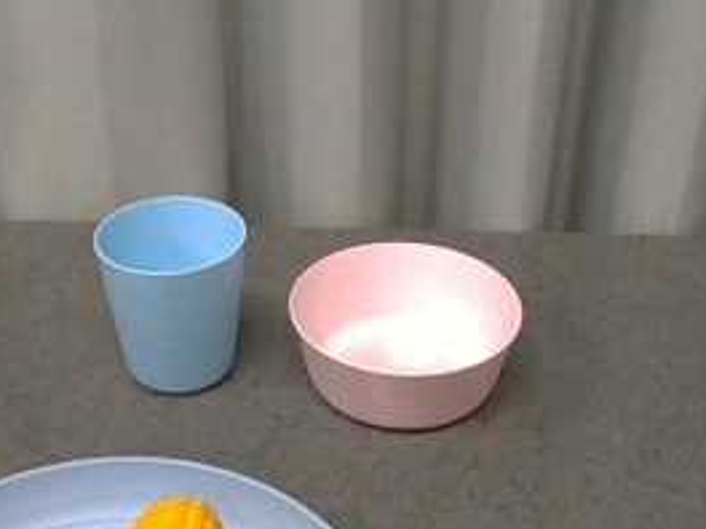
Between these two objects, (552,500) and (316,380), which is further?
(316,380)

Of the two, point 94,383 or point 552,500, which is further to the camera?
point 94,383

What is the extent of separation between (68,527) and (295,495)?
0.342 ft

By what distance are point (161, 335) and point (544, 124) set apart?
0.298m

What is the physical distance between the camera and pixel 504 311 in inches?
21.78

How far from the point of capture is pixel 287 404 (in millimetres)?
551

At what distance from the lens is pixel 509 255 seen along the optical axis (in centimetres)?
68.9

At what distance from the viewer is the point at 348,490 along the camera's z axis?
498 millimetres

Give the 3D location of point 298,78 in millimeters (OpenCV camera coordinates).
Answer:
(-35, -118, 677)

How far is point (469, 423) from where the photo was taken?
0.541 m

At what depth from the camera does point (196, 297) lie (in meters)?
0.518

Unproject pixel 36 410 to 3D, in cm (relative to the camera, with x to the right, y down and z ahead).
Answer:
(-16.4, 7.5, 54.2)

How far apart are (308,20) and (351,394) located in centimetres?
25.0

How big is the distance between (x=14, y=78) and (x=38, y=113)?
27 mm

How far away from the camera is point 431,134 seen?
72.5 cm

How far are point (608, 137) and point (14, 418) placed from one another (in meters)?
0.418

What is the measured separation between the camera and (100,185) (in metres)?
0.702

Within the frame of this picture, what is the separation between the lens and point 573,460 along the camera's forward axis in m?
0.518

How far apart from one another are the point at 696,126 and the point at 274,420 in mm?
338

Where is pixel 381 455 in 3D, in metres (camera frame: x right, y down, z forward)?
(0.013, 0.092, 0.518)
